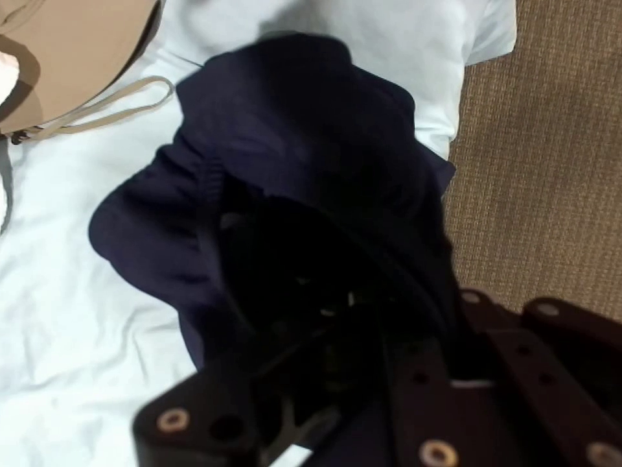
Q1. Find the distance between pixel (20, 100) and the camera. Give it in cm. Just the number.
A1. 42.2

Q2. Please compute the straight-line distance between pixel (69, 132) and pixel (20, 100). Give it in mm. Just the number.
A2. 46

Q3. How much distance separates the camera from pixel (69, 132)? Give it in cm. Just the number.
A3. 43.4

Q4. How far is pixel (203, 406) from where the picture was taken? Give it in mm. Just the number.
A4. 89

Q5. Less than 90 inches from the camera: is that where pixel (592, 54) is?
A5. Yep.

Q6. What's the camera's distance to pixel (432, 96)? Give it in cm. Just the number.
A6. 47.2

